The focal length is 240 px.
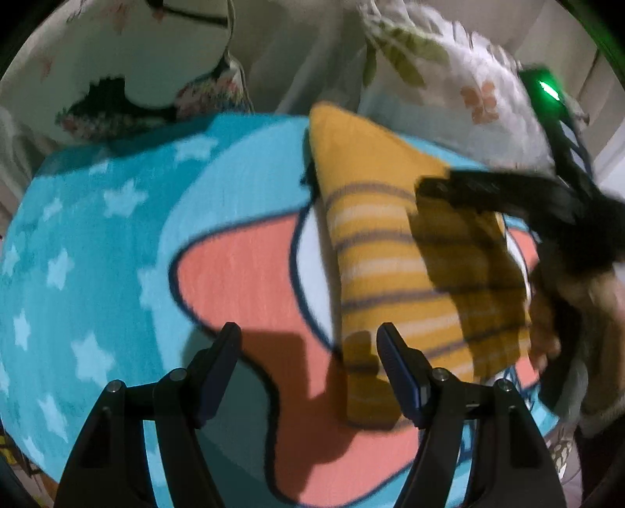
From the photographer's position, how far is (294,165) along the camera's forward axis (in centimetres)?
24.9

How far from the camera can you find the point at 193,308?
17.7 cm

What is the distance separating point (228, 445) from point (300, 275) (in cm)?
15.5

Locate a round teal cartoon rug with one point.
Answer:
[98,250]

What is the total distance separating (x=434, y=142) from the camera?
12.41 inches

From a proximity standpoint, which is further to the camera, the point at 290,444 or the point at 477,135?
the point at 477,135

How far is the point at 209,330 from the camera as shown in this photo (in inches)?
6.83

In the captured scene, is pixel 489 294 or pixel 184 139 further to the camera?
pixel 184 139

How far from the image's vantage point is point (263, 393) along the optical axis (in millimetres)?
161

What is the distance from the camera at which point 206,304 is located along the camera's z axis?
0.593ft

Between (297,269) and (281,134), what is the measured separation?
176 mm

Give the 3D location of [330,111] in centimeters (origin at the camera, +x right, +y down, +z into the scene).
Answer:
(2.3, -16.3, 22.6)

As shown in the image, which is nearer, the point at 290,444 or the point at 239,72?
the point at 290,444

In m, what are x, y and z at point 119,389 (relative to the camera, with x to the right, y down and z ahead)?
(-0.068, 0.046, 0.058)

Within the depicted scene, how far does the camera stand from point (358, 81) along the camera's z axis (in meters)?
0.258

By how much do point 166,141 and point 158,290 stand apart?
0.193m

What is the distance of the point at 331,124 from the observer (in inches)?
8.47

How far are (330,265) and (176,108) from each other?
0.263 metres
